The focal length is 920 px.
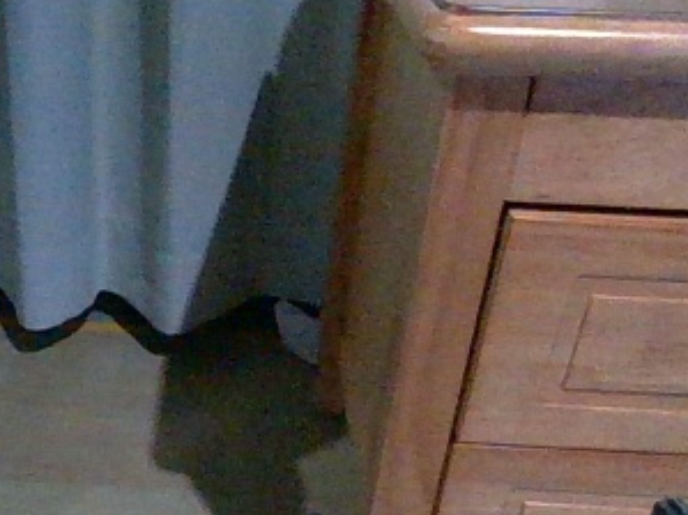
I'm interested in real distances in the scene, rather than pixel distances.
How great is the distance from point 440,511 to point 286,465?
0.341 m

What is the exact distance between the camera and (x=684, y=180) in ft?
1.521

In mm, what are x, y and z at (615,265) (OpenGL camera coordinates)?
(131, -5, -480)

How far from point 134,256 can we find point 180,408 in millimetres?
184

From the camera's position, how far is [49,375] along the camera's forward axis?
0.952 metres

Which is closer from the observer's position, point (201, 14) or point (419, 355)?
point (419, 355)

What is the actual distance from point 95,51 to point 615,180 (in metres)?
0.593

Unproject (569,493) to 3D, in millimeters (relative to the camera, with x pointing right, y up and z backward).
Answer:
(129, -138, -551)

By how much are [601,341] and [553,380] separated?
0.105 feet

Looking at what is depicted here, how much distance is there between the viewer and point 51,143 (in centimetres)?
89.6

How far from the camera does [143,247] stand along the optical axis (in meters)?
0.991

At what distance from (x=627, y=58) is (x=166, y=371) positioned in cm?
68.3

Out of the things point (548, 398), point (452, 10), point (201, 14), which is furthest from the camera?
point (201, 14)

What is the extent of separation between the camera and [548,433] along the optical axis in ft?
1.728

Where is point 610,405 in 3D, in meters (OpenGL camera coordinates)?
(0.142, -0.081, -0.520)

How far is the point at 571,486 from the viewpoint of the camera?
0.549m

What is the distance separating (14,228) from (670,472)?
26.66 inches

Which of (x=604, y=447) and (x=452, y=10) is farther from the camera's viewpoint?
(x=604, y=447)

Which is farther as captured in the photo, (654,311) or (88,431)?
(88,431)

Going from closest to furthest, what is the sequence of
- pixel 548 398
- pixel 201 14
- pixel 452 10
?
pixel 452 10 < pixel 548 398 < pixel 201 14

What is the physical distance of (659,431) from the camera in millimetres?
530

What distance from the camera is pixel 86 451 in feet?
2.779

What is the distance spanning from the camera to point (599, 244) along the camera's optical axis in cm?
47.4
